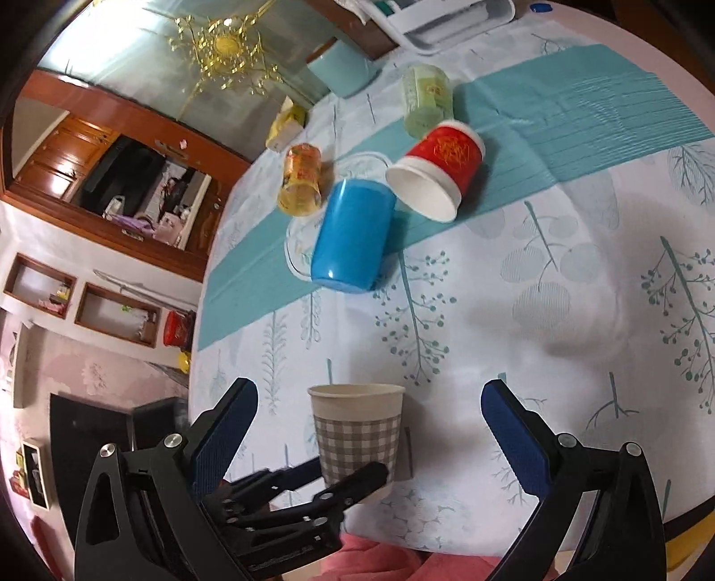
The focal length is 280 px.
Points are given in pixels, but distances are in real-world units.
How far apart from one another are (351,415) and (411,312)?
113 millimetres

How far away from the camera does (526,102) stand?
20.7 centimetres

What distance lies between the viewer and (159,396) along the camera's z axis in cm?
138.1

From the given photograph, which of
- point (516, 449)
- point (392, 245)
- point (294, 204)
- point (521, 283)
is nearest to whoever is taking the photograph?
point (516, 449)

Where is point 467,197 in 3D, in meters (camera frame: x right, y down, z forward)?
(0.092, -0.104, 0.233)

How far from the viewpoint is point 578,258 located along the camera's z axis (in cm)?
15.7

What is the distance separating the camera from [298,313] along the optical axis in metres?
0.346

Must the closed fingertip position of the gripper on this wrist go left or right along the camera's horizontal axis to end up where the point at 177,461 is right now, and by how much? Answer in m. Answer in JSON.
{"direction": "left", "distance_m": 0.057}

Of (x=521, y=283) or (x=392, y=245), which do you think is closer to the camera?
(x=521, y=283)

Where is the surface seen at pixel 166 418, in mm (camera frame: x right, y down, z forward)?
(-103, 56, 102)

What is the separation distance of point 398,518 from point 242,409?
0.600 ft

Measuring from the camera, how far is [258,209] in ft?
1.862

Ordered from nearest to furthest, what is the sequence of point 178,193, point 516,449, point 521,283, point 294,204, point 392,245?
point 516,449 < point 521,283 < point 392,245 < point 294,204 < point 178,193

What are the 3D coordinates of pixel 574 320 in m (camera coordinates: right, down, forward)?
(0.142, 0.009, 0.150)

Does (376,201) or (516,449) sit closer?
(516,449)

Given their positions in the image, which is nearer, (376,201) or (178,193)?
(376,201)

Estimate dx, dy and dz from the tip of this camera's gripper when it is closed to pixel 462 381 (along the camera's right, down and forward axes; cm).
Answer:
(6.9, 1.9, 6.4)

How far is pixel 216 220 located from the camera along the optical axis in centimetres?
156.9

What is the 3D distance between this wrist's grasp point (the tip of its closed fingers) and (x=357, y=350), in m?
0.138

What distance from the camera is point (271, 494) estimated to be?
16.9 cm

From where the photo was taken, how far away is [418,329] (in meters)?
0.231

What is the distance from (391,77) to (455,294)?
0.487 meters

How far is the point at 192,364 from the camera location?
61.5cm

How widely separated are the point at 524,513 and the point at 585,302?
0.508ft

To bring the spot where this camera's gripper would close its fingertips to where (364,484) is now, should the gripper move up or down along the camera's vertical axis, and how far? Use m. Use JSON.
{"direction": "down", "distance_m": 0.075}

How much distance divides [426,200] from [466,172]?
0.050m

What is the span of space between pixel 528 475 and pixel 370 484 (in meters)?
0.112
